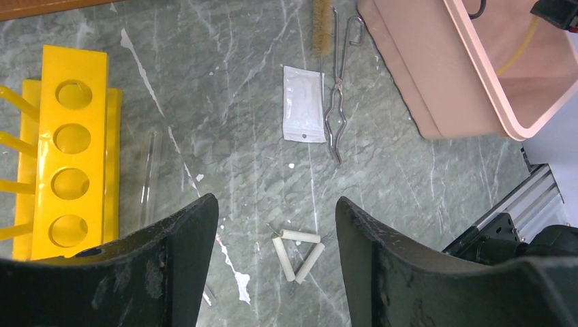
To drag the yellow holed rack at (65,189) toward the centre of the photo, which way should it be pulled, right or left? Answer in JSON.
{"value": "right"}
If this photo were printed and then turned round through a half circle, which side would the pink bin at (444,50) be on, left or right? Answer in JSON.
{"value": "left"}
